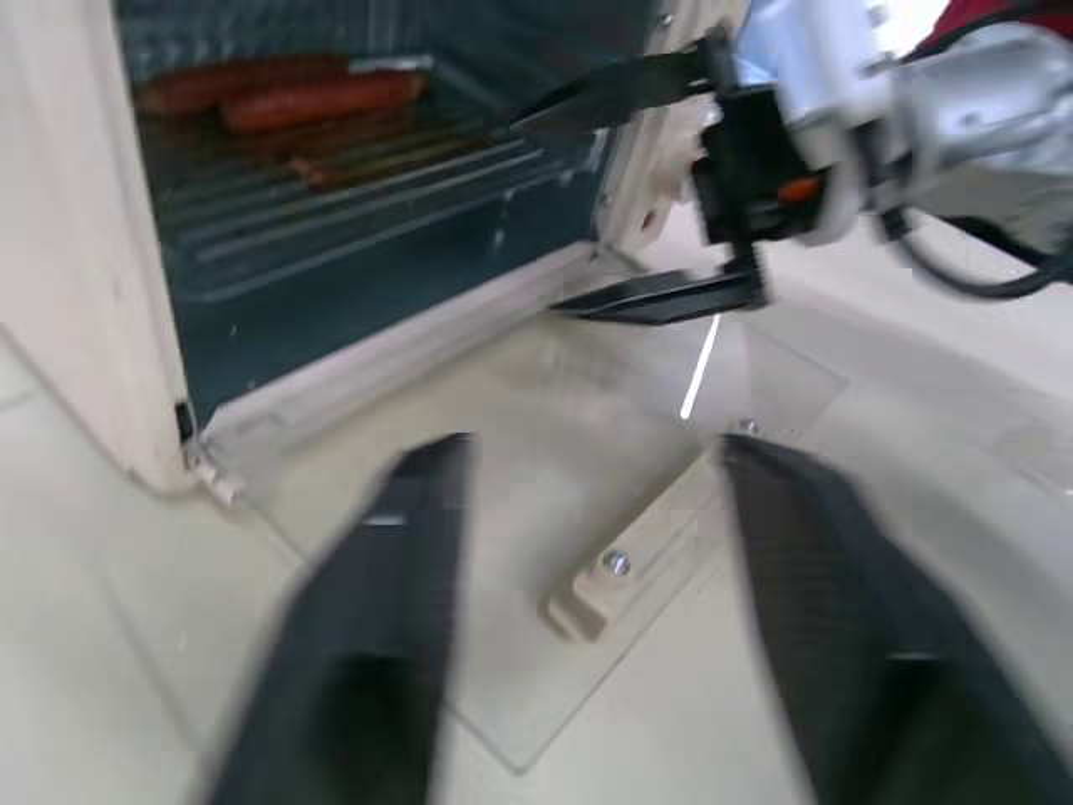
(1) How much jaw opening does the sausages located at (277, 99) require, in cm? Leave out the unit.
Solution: 2.1
